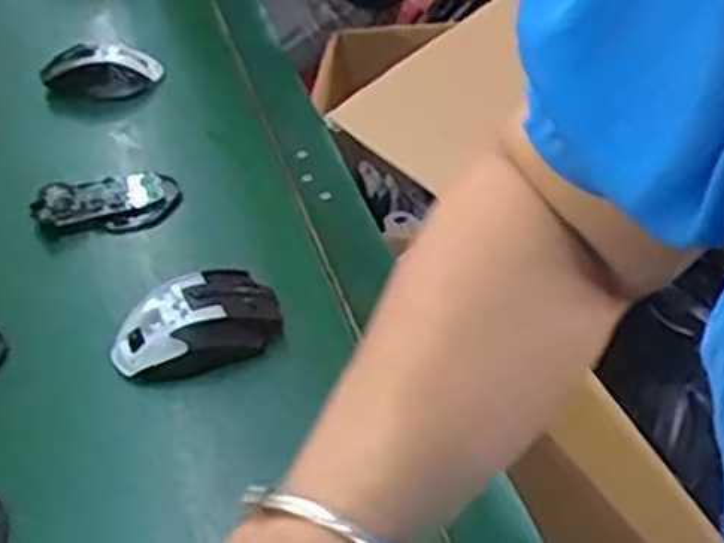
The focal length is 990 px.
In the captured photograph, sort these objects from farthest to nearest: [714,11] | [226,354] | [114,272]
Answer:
[114,272] → [226,354] → [714,11]

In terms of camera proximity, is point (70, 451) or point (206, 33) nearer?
point (70, 451)

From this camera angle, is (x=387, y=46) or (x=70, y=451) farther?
(x=387, y=46)

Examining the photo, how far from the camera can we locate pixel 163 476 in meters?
0.62

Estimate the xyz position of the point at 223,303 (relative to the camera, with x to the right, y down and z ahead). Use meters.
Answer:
(-0.095, 0.022, 0.687)

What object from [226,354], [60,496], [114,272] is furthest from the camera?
[114,272]

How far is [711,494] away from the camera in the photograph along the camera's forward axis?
653 mm

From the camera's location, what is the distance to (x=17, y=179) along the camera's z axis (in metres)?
0.87

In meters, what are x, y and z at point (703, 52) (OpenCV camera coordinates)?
(0.079, -0.050, 0.225)

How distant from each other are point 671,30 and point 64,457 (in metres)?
0.50

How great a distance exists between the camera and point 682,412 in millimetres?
715

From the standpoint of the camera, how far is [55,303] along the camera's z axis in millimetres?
747

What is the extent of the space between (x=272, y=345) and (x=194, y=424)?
0.07 meters

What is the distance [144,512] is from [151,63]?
1.808 ft

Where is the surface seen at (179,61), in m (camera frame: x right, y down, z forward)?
(-0.188, -0.217, 1.034)

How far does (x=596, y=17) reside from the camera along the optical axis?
255 millimetres

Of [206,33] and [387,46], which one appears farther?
[387,46]

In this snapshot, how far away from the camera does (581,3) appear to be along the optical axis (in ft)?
0.85

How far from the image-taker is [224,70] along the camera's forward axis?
1.10m

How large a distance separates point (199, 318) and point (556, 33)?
0.45m

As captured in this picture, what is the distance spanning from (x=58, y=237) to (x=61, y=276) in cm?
5.3

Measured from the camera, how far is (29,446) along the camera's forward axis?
0.63m

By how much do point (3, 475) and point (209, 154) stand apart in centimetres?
38.1
